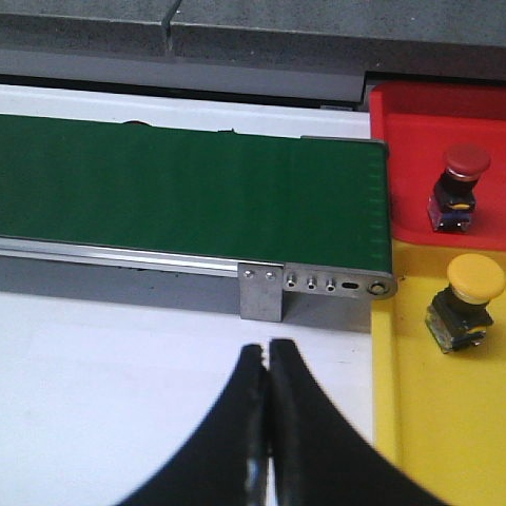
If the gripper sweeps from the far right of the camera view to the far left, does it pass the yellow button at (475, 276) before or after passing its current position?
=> before
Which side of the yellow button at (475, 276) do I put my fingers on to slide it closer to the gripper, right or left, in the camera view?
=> right
